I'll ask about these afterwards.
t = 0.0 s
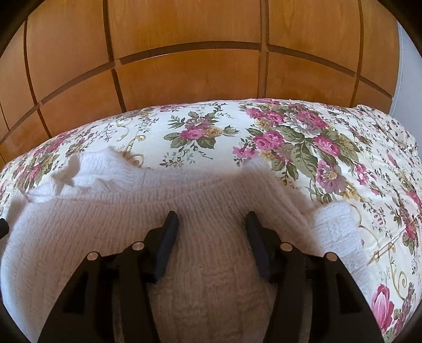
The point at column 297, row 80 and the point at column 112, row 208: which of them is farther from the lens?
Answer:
the point at column 297, row 80
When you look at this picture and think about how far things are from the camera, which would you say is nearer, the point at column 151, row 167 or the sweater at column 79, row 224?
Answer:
the sweater at column 79, row 224
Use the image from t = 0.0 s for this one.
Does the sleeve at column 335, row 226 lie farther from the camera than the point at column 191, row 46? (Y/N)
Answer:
N
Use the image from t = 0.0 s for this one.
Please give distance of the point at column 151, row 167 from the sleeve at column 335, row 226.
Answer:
20.1 centimeters
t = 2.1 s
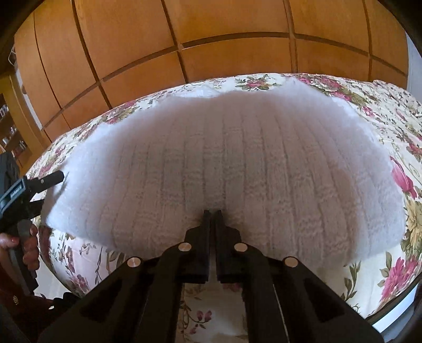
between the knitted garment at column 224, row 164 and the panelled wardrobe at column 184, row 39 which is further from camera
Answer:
the panelled wardrobe
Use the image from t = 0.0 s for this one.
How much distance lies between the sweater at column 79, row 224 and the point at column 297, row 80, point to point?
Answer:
55.1 centimeters
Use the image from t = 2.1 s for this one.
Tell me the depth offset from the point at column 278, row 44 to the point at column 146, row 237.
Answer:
-26.0 centimeters
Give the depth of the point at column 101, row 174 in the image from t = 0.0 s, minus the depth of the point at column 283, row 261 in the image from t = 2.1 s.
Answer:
9.6 centimeters
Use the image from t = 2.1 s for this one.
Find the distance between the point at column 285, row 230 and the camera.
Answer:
9.0 centimeters
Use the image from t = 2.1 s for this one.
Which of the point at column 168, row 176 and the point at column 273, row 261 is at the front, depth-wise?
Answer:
the point at column 273, row 261
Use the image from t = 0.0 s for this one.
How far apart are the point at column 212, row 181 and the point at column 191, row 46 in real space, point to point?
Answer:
34.7 centimeters
